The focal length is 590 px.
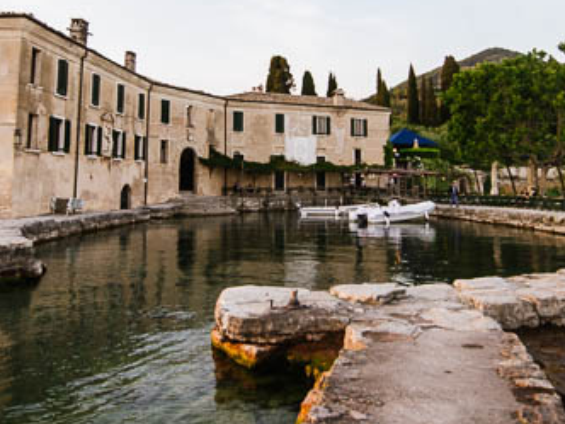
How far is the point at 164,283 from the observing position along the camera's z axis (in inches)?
494

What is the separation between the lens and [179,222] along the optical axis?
30052 millimetres

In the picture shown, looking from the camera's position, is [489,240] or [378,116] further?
[378,116]

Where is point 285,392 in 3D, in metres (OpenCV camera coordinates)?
(0.03, 1.76, 6.33)

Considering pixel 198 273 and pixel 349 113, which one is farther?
pixel 349 113

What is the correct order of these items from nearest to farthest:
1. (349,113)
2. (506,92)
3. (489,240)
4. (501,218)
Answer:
(489,240) < (501,218) < (506,92) < (349,113)

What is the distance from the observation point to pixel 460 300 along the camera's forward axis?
7488 mm

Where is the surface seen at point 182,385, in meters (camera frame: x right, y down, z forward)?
(-1.03, 1.75, 6.55)

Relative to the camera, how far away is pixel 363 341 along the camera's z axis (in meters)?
5.71

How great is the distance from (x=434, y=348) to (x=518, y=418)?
158cm

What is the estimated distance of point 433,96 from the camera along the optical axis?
69093 millimetres

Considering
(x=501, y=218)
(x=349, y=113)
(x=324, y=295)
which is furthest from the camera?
(x=349, y=113)

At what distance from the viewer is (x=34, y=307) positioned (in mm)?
10231

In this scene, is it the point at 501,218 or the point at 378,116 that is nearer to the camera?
the point at 501,218

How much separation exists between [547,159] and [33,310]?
107 feet

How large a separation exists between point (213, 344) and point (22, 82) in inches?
739

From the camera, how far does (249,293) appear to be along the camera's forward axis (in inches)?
311

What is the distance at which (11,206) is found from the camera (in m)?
22.2

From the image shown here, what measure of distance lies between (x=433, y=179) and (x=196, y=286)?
4019 cm

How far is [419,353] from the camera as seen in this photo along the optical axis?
17.6 feet

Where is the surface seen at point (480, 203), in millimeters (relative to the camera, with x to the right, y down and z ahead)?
(11095, -630, 33424)

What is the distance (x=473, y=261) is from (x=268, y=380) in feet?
35.0

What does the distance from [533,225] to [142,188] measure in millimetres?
20731
